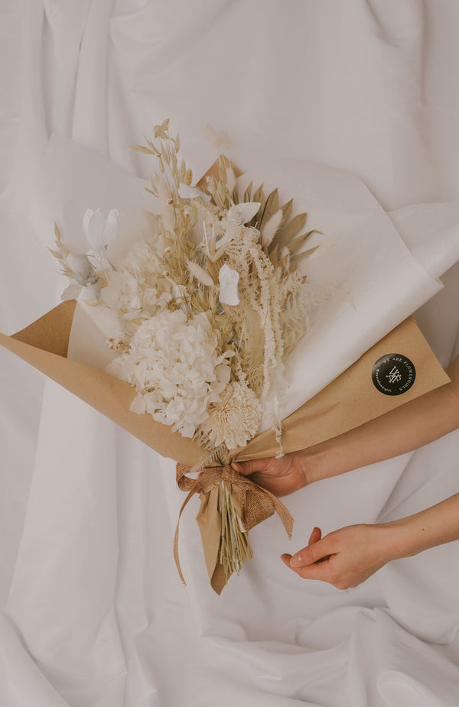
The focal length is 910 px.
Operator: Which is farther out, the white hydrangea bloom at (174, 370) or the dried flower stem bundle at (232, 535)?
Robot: The dried flower stem bundle, it's more distant.
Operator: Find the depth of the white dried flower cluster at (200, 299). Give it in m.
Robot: Approximately 1.40 m.
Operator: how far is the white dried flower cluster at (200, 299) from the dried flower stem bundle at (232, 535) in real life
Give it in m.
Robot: ~0.45 m
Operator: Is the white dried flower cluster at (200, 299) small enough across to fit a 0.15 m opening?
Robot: no
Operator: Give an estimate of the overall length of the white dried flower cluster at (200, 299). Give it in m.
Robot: 0.52 m, roughly.
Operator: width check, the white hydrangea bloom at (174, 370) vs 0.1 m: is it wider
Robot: yes
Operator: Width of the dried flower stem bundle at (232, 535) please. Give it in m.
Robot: Probably around 0.05 m.
